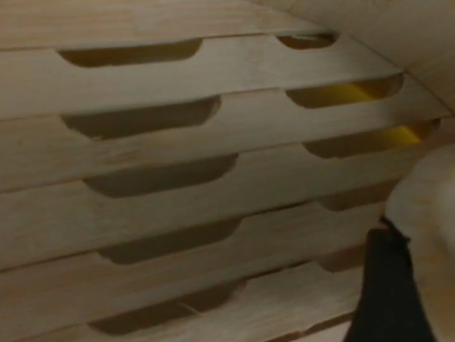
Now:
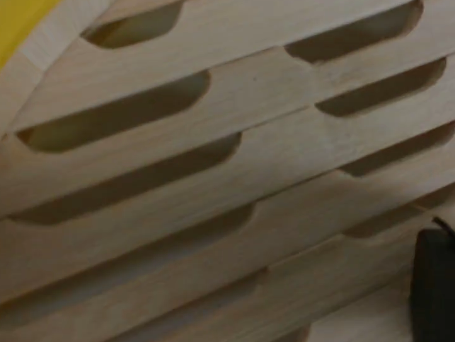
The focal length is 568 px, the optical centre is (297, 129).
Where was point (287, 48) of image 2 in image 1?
[65, 118]
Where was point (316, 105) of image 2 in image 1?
[85, 179]
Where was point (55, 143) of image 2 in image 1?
out of view
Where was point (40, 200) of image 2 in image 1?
out of view
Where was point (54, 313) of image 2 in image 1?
out of view
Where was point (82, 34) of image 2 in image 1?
out of view
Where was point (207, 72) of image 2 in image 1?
out of view
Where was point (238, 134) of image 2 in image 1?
out of view
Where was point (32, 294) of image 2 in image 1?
out of view
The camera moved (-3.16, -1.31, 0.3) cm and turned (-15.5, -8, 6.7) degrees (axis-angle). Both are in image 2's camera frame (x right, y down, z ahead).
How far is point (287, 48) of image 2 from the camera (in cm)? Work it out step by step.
Match in image 1: (65, 118)
Lens distortion: small
Corrected for the turn = (65, 118) rotated by (15.5, 8, -6.7) degrees = (138, -13)
Shift in x = 138 − 287 = -149 px
Pixels from centre = 138 − 297 = -159 px
Depth = (focal length × move right − pixels from centre × move ahead) / shift = (568 × (-3.16) − (-159) × 0.3) / (-149) = (-1794.88 − (-47.7)) / (-149) = -1747.18 / (-149) = 11.7 cm
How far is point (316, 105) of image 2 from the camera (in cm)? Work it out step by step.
Match in image 1: (85, 179)
Lens distortion: small
Corrected for the turn = (85, 179) rotated by (15.5, 8, -6.7) degrees = (169, 45)
Shift in x = 169 − 316 = -147 px
Pixels from centre = 169 − 297 = -128 px
Depth = (focal length × move right − pixels from centre × move ahead) / shift = (568 × (-3.16) − (-128) × 0.3) / (-147) = (-1794.88 − (-38.4)) / (-147) = -1756.48 / (-147) = 11.9 cm
